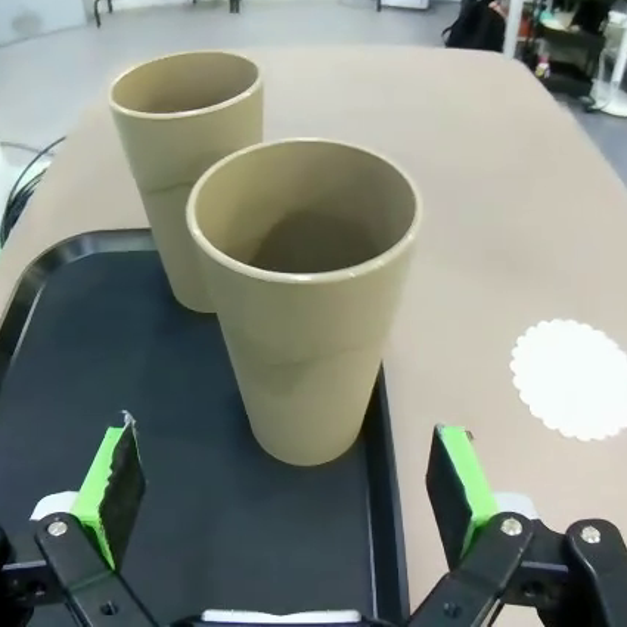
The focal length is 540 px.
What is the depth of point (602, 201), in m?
0.441
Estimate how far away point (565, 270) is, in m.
0.381
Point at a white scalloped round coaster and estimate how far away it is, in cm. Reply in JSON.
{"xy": [576, 382], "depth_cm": 31.0}
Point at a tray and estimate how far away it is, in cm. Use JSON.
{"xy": [242, 530], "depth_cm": 26.0}
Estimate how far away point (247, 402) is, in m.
0.259
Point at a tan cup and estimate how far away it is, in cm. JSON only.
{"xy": [304, 224], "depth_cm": 24.6}
